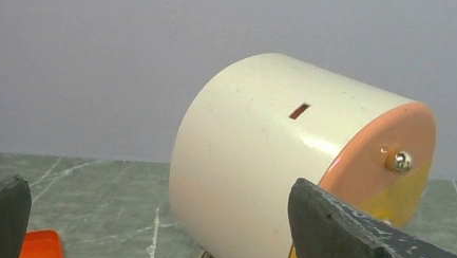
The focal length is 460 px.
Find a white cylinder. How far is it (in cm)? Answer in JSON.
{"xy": [278, 115], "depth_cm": 40.4}
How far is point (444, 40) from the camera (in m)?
0.667
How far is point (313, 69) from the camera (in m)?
0.469
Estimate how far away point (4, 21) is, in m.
0.668
